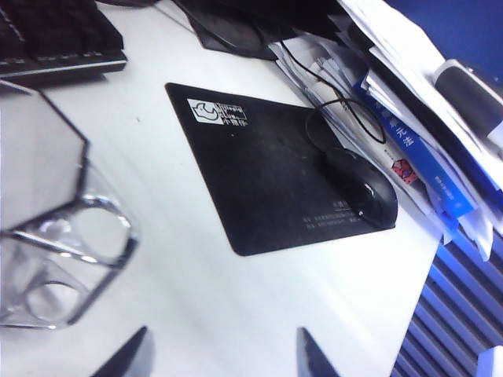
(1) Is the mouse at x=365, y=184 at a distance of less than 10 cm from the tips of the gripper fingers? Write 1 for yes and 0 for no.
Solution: 0
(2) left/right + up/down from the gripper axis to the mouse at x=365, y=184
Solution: 13.0 cm to the right; 11.4 cm down
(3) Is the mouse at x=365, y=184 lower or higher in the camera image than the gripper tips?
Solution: higher
